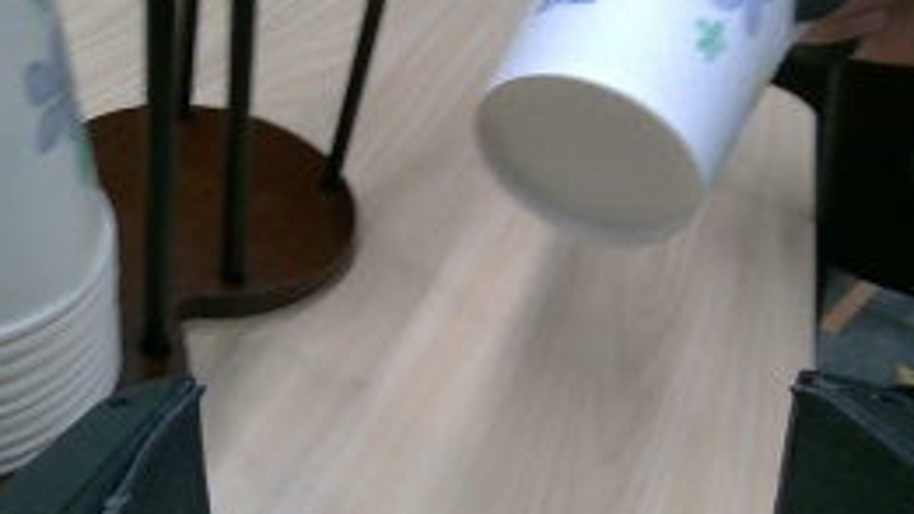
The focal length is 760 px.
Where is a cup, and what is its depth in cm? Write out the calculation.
Location: (653, 36)
Opposite edges: (529, 15), (745, 123)
Size in the image = √((745 − 529)² + (123 − 15)²) = 241 px
Actual size ≈ 5.1 cm
Depth = focal length × actual size ÷ size in the image = 760 × 5.1 ÷ 241 = 16.1 cm
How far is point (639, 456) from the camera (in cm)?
24.4
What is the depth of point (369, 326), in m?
0.254
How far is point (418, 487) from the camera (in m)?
0.216
